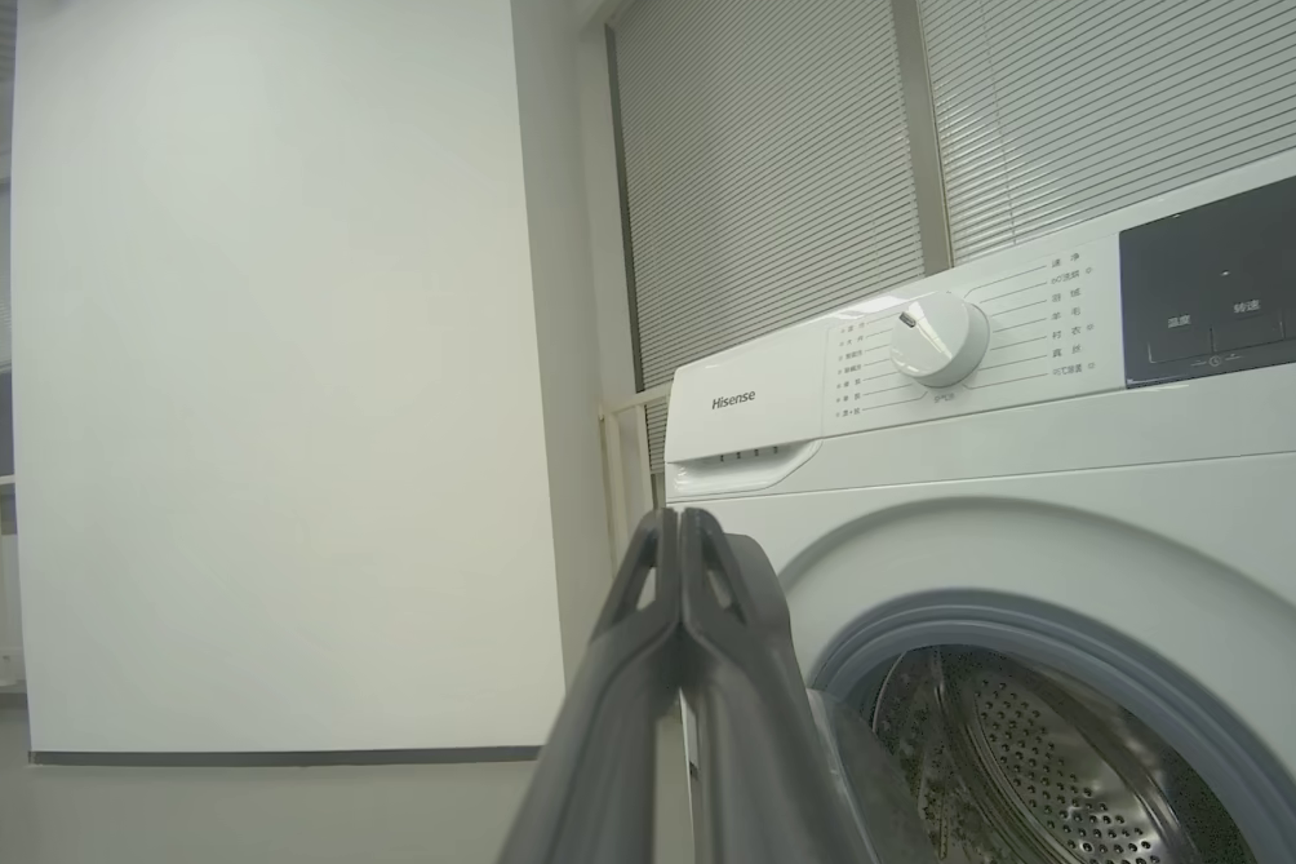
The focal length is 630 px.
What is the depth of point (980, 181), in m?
1.29
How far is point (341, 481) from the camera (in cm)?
169.2
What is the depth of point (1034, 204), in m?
1.20
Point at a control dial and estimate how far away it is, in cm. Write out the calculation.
Pixel: (937, 339)
Endpoints: (927, 386), (952, 294)
Apparent span = sqrt((952 - 927)^2 + (386 - 294)^2) = 95 px
True span: about 5.9 cm
Distance = focal length * true span / apparent span = 630 * 5.9 / 95 = 39.1 cm
